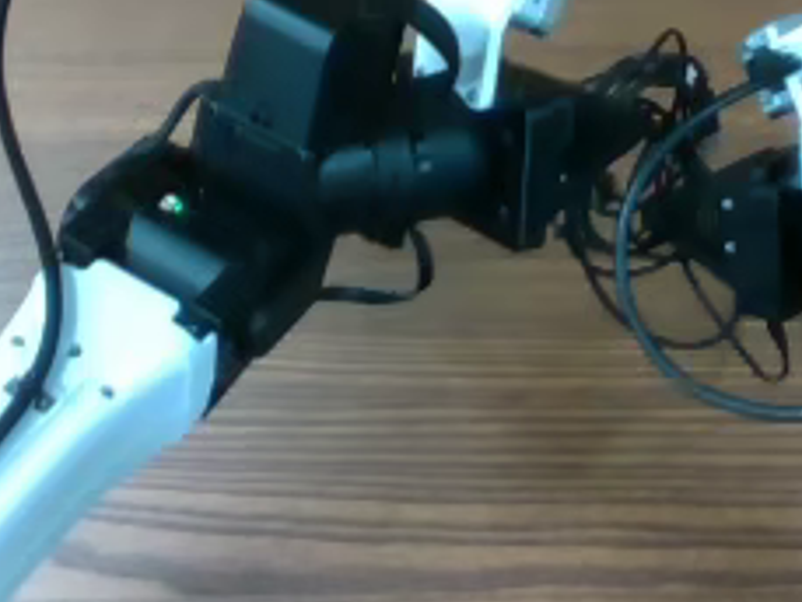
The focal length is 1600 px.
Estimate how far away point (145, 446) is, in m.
0.54
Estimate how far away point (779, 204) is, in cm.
69.4
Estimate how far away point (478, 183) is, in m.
0.66
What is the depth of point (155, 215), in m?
0.56
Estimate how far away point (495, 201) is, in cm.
66.2
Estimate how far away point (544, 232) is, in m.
0.65
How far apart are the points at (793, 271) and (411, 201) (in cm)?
18.3
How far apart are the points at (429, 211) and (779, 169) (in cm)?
18.0
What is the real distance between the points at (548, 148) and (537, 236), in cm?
3.7
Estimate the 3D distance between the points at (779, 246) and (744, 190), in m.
0.04
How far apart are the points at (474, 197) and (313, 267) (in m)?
0.10
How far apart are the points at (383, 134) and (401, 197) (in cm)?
2.6
